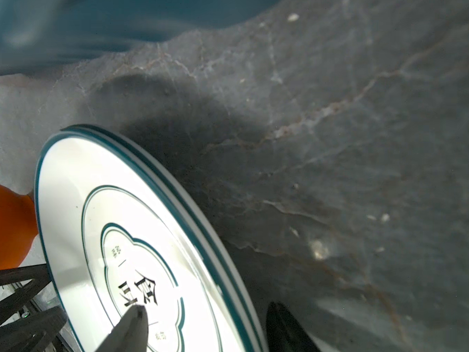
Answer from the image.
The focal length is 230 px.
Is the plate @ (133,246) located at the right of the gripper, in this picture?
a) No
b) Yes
a) No

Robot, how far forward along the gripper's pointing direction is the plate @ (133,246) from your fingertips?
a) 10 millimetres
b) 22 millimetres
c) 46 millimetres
c) 46 millimetres

